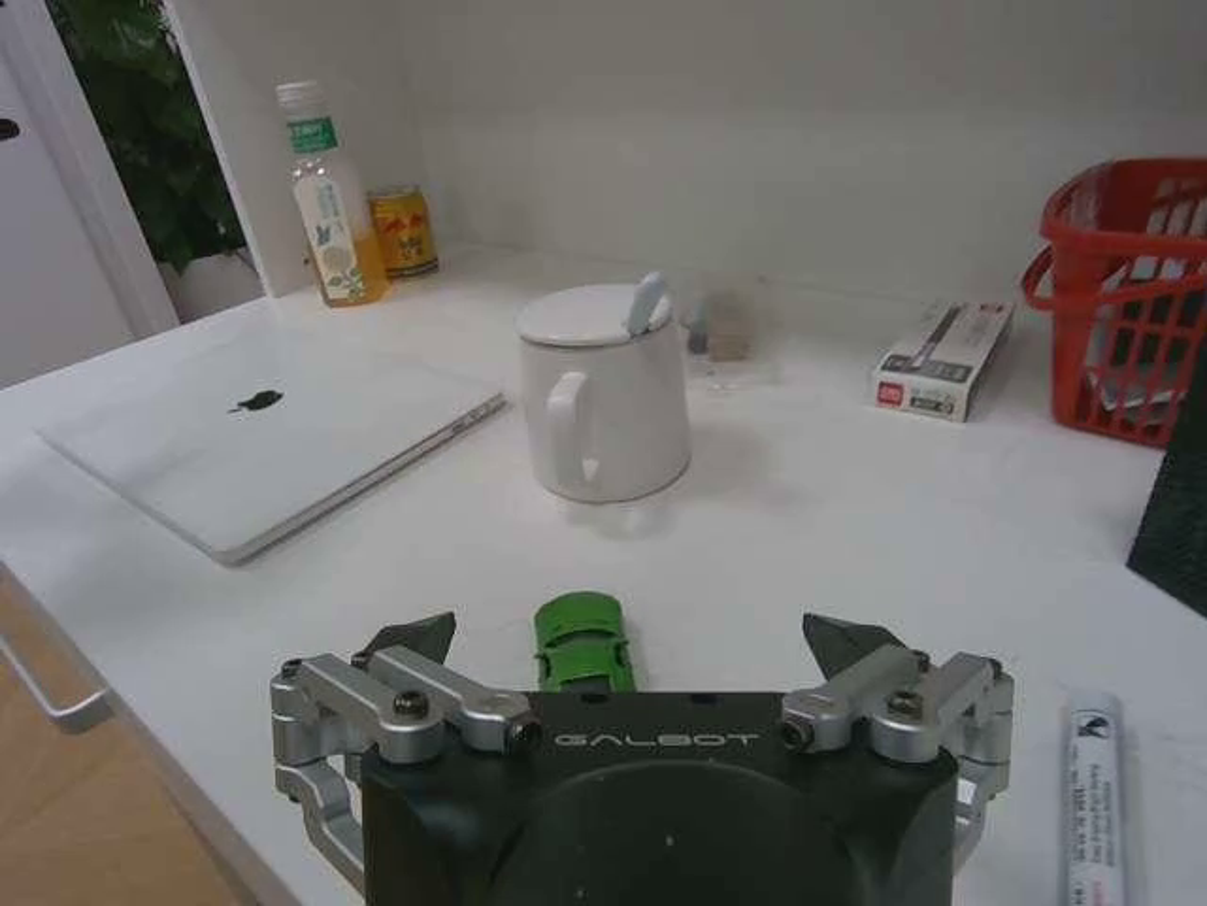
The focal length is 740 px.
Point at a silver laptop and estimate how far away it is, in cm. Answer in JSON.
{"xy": [266, 435], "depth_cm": 47.7}
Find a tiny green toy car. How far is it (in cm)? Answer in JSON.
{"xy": [581, 644], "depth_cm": 27.3}
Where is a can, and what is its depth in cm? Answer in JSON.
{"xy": [400, 231], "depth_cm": 74.4}
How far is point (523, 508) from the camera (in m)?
0.393
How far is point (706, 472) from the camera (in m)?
0.406
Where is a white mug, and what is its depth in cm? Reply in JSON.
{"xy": [604, 397], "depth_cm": 35.7}
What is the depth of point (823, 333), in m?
0.549
